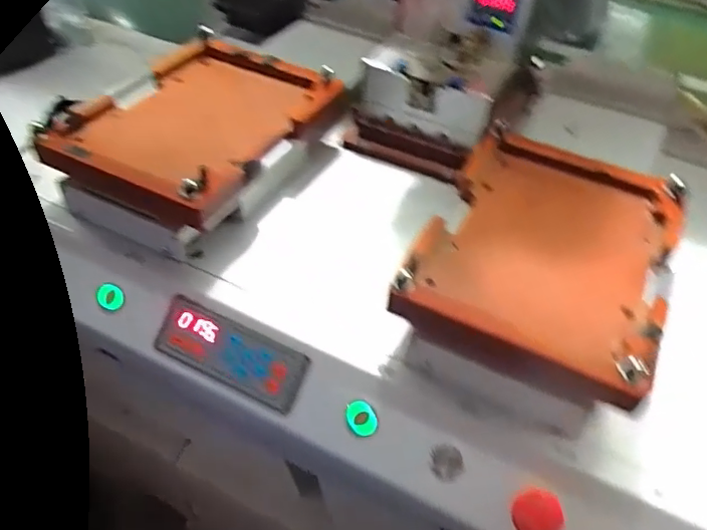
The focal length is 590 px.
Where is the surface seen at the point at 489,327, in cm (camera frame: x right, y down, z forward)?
(8.1, 3.7, 34.8)

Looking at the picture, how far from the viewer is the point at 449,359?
15.28 inches

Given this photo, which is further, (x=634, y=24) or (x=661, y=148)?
(x=634, y=24)

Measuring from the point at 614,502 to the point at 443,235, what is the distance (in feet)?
0.65

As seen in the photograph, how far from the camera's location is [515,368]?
353mm

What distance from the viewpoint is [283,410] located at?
1.317ft

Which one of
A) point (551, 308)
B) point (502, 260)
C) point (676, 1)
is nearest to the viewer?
point (551, 308)

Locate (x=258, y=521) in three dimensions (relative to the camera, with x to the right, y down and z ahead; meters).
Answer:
(-0.113, 0.304, 0.696)

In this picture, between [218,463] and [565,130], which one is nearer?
[565,130]

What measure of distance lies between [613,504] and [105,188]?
1.338 ft

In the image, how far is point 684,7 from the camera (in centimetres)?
138.5

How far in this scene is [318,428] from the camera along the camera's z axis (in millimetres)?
392

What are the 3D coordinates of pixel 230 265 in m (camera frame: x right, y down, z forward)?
(-0.095, 0.000, 0.452)

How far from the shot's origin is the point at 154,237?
1.473 feet

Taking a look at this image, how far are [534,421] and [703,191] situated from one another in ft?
1.10

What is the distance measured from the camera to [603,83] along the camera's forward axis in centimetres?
63.6

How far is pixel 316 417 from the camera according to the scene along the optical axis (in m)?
0.39

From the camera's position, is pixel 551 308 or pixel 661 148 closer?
pixel 551 308

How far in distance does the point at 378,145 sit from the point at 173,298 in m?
0.25

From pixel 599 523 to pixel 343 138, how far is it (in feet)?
1.33

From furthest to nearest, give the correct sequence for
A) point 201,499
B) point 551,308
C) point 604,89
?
1. point 201,499
2. point 604,89
3. point 551,308

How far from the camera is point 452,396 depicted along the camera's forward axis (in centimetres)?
38.5

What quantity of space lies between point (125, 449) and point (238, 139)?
446 millimetres
